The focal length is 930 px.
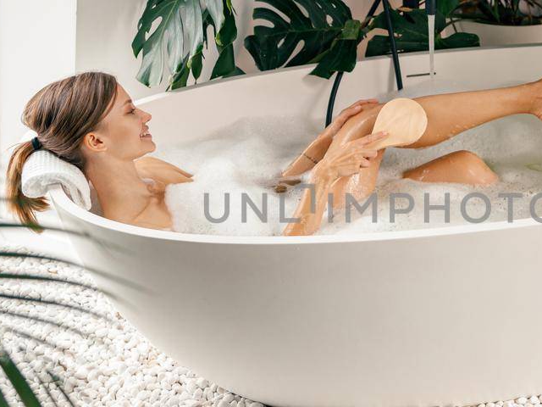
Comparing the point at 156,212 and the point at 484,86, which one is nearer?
the point at 156,212

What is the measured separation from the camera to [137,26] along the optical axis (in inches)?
109

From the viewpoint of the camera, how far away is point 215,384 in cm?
222

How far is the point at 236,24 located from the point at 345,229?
1188 millimetres

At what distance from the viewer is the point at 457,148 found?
2774 mm

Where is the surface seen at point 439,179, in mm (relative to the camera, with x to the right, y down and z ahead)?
(443, -64, 2422)

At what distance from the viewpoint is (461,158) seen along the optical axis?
96.0 inches

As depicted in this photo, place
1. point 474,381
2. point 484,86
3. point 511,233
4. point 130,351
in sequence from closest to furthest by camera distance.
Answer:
1. point 511,233
2. point 474,381
3. point 130,351
4. point 484,86

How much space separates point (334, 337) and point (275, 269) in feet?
0.72

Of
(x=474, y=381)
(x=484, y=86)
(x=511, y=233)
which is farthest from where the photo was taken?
(x=484, y=86)

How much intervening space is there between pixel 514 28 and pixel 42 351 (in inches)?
84.4

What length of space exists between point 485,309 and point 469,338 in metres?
0.09

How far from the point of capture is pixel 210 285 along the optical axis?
1.76 meters

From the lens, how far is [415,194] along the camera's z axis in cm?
237

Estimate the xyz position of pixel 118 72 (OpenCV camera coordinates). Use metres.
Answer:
(-0.43, -0.38, 2.77)

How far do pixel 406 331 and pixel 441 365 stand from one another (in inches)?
6.4

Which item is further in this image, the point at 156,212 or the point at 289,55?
the point at 289,55

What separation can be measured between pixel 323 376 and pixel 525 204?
796 millimetres

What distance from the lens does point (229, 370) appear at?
202 cm

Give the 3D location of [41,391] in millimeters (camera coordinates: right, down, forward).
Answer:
(-542, 448, 2321)

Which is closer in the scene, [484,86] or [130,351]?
[130,351]

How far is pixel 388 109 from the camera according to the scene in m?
2.34

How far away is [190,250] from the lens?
1.70 metres
